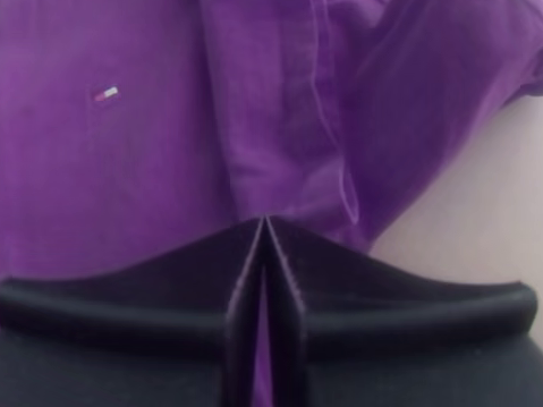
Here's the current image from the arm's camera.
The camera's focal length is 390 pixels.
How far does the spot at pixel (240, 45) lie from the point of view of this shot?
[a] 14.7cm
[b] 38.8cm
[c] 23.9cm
a
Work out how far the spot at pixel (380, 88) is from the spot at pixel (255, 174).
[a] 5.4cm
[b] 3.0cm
a
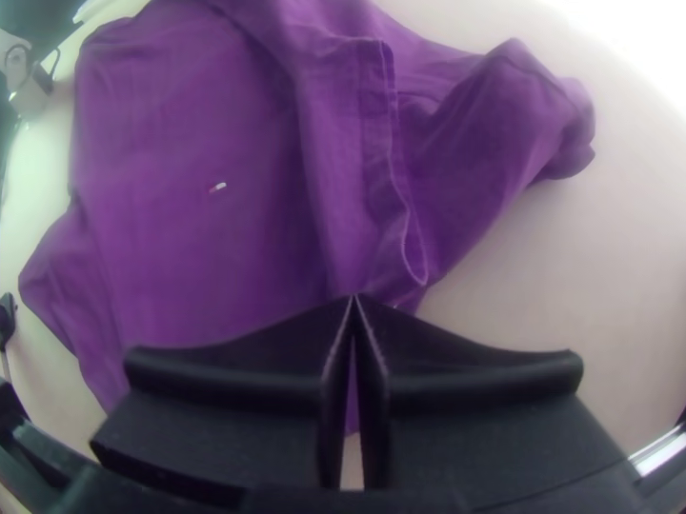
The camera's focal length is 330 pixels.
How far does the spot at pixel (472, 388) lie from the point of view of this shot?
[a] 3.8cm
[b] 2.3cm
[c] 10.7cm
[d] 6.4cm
a
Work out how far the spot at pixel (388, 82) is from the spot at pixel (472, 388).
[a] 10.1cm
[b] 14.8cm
b
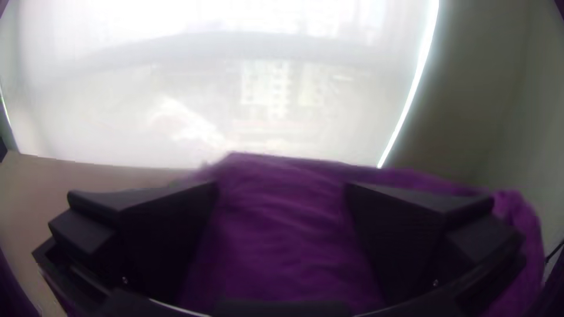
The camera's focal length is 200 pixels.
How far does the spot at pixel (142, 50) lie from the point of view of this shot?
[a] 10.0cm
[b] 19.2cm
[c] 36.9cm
c
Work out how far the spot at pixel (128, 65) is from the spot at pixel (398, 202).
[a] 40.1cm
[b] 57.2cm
b
